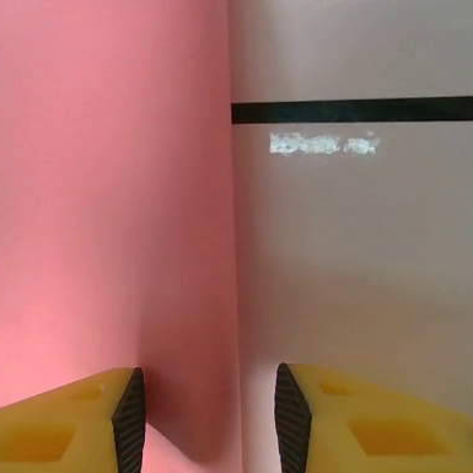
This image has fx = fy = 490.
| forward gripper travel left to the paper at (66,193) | 1.1 in |
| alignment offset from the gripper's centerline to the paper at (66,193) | 1.2 in to the left and 1.2 in up |
